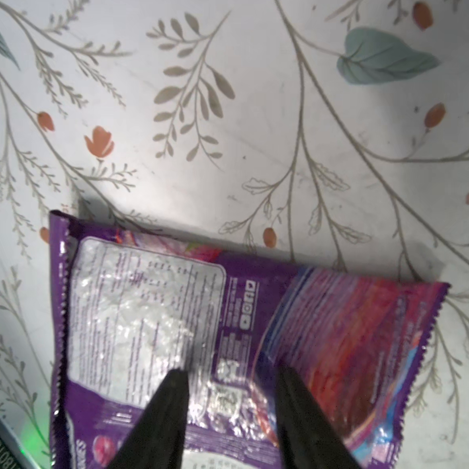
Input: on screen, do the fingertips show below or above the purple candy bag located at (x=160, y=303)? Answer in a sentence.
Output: In the camera image, the fingertips are below the purple candy bag located at (x=160, y=303).
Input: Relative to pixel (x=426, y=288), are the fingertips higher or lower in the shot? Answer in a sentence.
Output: The fingertips are lower in the shot.
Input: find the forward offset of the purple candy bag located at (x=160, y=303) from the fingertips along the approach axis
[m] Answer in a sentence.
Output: Depth-wise, along the approach, the purple candy bag located at (x=160, y=303) lies in front of the fingers by 0.018 m.
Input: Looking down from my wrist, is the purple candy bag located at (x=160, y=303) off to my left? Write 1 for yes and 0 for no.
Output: 1
